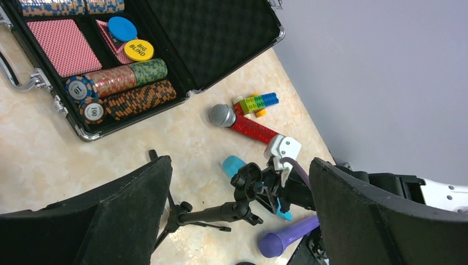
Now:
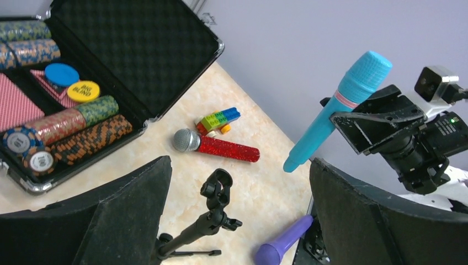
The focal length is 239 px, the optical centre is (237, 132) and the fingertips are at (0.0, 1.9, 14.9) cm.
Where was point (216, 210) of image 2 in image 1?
[242, 204]
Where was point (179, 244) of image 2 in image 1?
[198, 218]
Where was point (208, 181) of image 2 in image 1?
[240, 173]
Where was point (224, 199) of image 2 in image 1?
[251, 194]
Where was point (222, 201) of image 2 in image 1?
[249, 196]
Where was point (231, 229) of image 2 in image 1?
[251, 223]
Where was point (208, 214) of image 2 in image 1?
[234, 205]
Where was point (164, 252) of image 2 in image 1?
[183, 220]
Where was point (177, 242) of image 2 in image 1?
[197, 216]
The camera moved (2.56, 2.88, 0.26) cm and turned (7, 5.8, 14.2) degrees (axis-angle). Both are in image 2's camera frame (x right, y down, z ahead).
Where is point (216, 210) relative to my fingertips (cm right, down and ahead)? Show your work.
Same point in image 1: (242, 204)
Lens distortion: small
Corrected for the turn = (242, 204) rotated by (-7, -5.8, -14.2) degrees = (240, 236)
Disparity in y = 236 - 210 = 26 px
Pixels from centre = 236 - 132 = 104 px
Depth = (focal length × move down - pixels from centre × move ahead) / disparity = (239 × 2.88 - 104 × 0.26) / 26 = (688.32 - 27.04) / 26 = 661.28 / 26 = 25.4 cm
Right of the camera = (x - centre x) × depth / focal length = (216 - 237) × 25.4 / 239 = -2.2 cm
Down from the camera = (y - centre y) × depth / focal length = (210 - 132) × 25.4 / 239 = 8.3 cm
From the fingertips = (right, down, depth) - fingertips = (-2.2, 8.3, 25.4) - (0.0, 1.9, 14.9) = (-2.2, 6.4, 10.5) cm
Is that point where the fingertips would close? no
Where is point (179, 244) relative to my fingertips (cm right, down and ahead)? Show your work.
Same point in image 1: (198, 218)
Lens distortion: small
Corrected for the turn = (198, 218) rotated by (-7, -5.8, -14.2) degrees = (198, 265)
Disparity in y = 265 - 244 = 21 px
Pixels from centre = 265 - 132 = 133 px
Depth = (focal length × move down - pixels from centre × move ahead) / disparity = (239 × 2.88 - 133 × 0.26) / 21 = (688.32 - 34.58) / 21 = 653.74 / 21 = 31.1 cm
Right of the camera ≈ -7.7 cm
Down from the camera ≈ 14.6 cm
From the fingertips = (right, down, depth) - fingertips = (-7.7, 14.6, 31.1) - (0.0, 1.9, 14.9) = (-7.7, 12.7, 16.2) cm
Is that point where the fingertips would close? no
